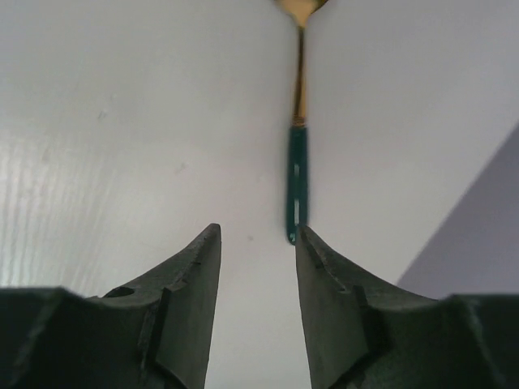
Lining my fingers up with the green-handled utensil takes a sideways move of twenty-five millimetres right.
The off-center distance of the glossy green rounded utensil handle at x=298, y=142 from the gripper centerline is twenty-four millimetres right.
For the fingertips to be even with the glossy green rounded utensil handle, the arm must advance sixty-four millimetres.
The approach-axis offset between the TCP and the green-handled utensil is fifty-five millimetres.
